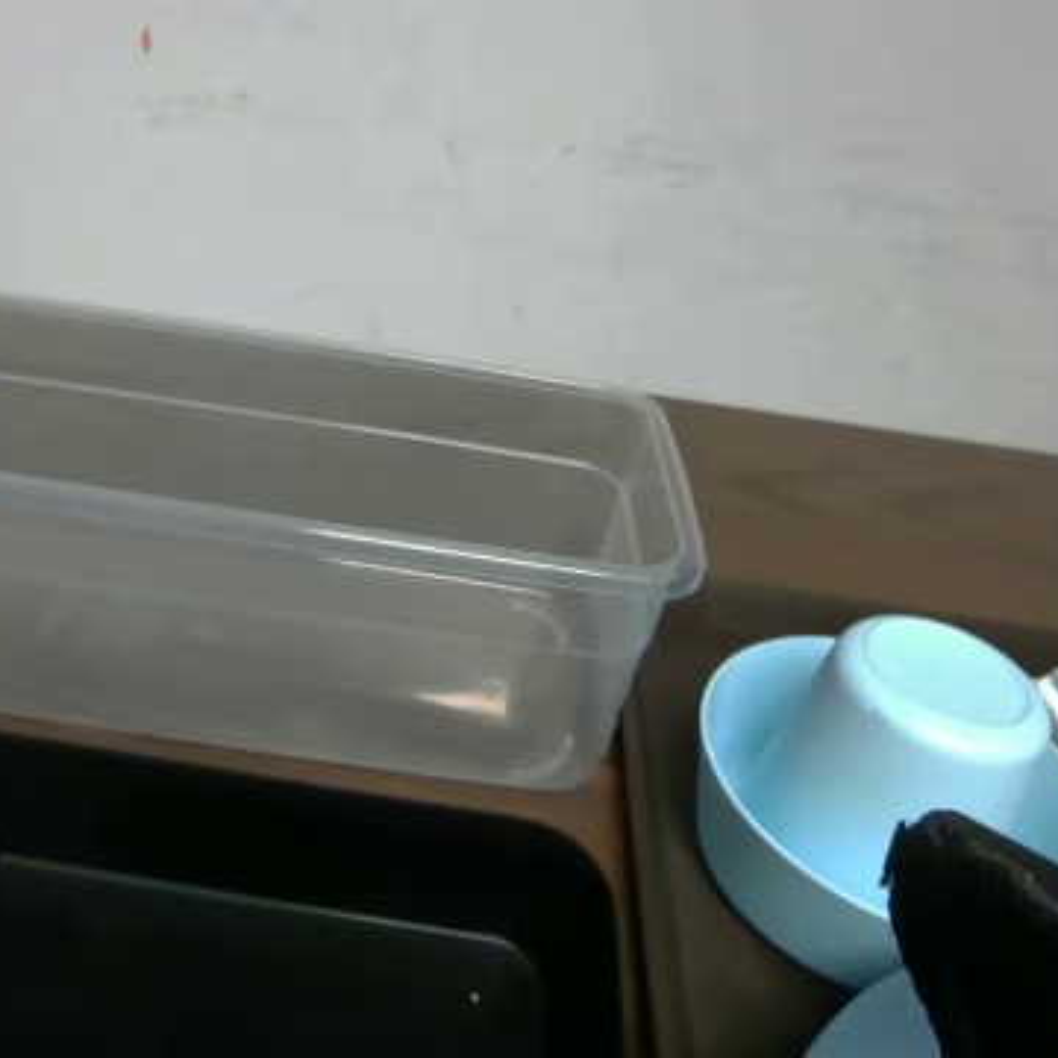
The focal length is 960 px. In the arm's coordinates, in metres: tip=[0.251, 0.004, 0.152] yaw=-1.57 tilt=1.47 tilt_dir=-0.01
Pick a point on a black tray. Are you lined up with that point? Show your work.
Black tray: at (248, 915)
Going straight down, the gripper lands: below the image
Gap right in the image ≈ -0.031 m
Gap up in the image ≈ 0.108 m
Image right, in the arm's axes = (cos(yaw), sin(yaw)) = (cos(-1.57), sin(-1.57)) = (0.001, -1.000)
Image up, in the arm's axes = (-sin(yaw), cos(yaw)) = (1.000, 0.001)
Move = gap right × image right + gap up × image up = -0.031 × (0.001, -1.000) + 0.108 × (1.000, 0.001) = (0.108, 0.031) m
Target = tip + move = (0.251, 0.004) + (0.108, 0.031) = (0.359, 0.035) m
Length of the move = √(0.108² + 0.031²) = 0.112 m
Lined up (within 0.02 m)? 0.112 ≥ 0.02, so no
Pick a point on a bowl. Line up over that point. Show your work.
Bowl: at (818, 921)
Going straight down, the gripper lands: below the image
Gap right in the image ≈ 0.123 m
Gap up in the image ≈ 0.101 m
Image right, in the arm's axes = (cos(yaw), sin(yaw)) = (cos(-1.57), sin(-1.57)) = (0.001, -1.000)
Image up, in the arm's axes = (-sin(yaw), cos(yaw)) = (1.000, 0.001)
Move = gap right × image right + gap up × image up = 0.123 × (0.001, -1.000) + 0.101 × (1.000, 0.001) = (0.101, -0.123) m
Target = tip + move = (0.251, 0.004) + (0.101, -0.123) = (0.352, -0.119) m
Length of the move = √(0.101² + (-0.123)²) = 0.159 m
Lined up before the move (within 0.02 m)? 0.159 ≥ 0.02, so no
